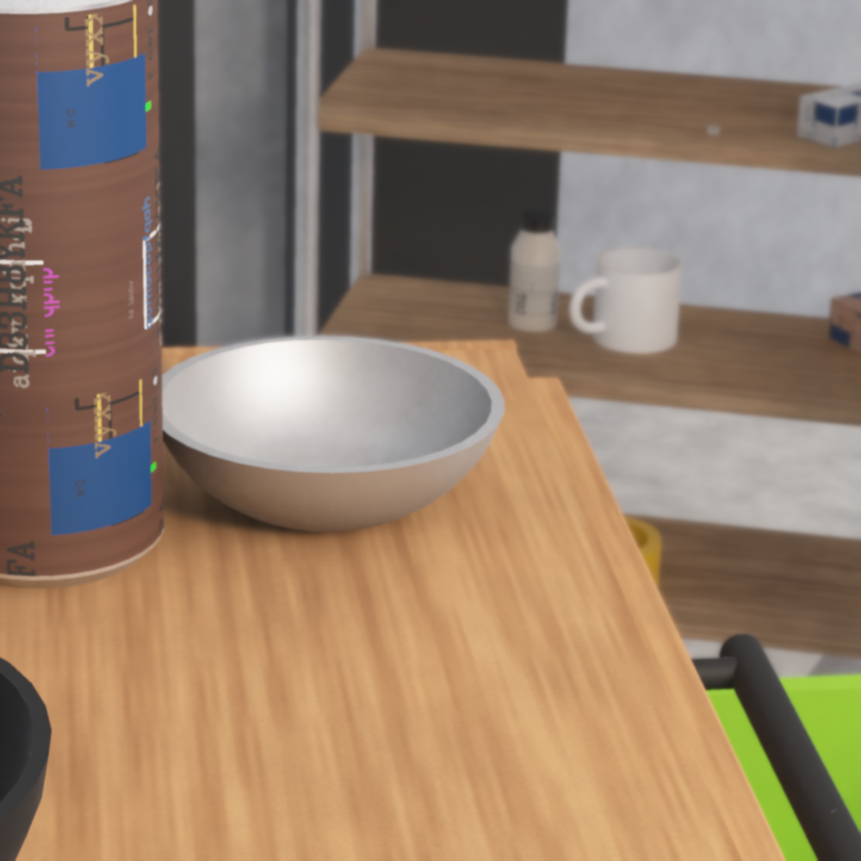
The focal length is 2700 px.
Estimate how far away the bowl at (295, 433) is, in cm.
60.5
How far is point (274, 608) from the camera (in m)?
0.583
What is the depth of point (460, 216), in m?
3.065
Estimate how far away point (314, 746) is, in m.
0.529
